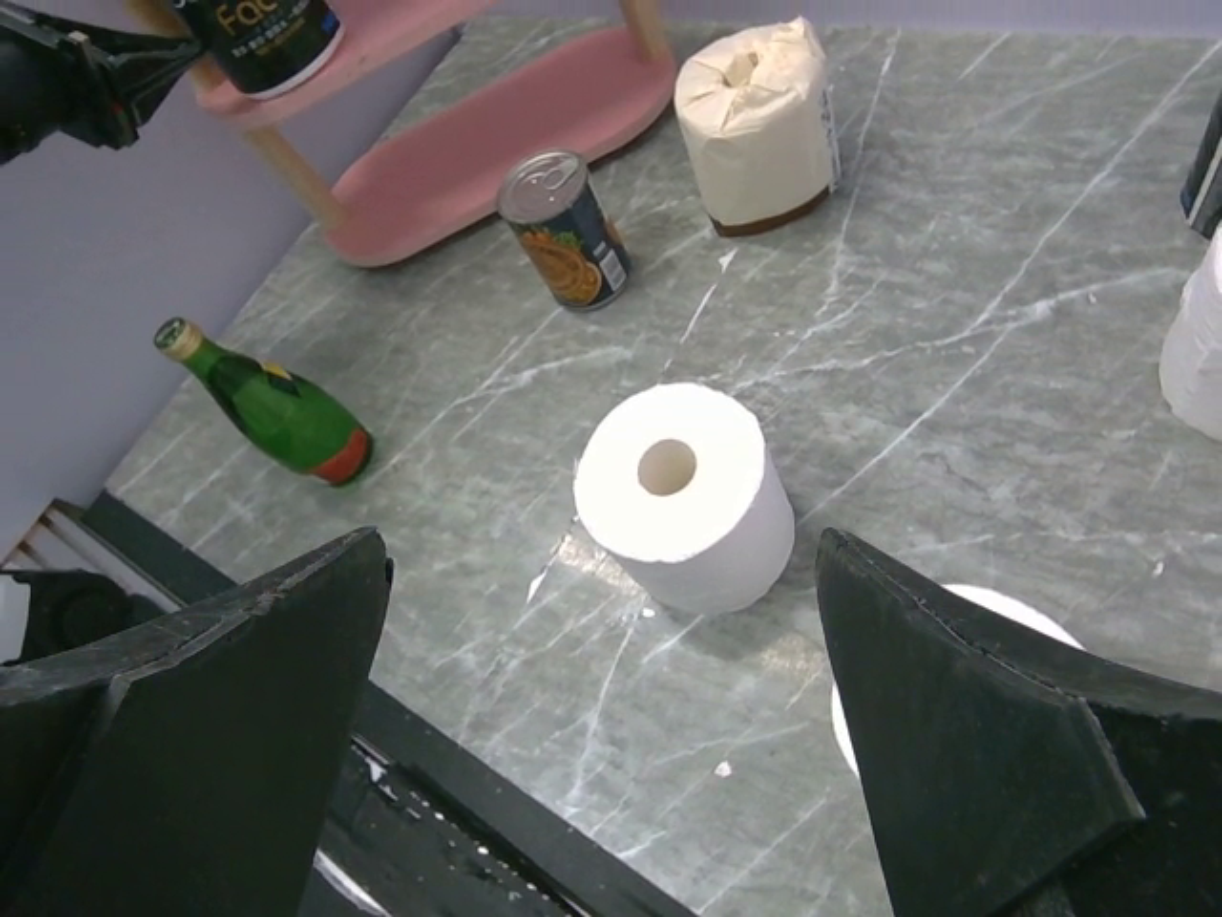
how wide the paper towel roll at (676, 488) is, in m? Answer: Maybe 0.143 m.
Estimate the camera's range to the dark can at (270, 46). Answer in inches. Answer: 21.8 in, roughly.
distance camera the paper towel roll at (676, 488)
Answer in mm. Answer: Somewhere near 428 mm.
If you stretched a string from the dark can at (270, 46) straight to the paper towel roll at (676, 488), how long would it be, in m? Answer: Approximately 0.455 m.
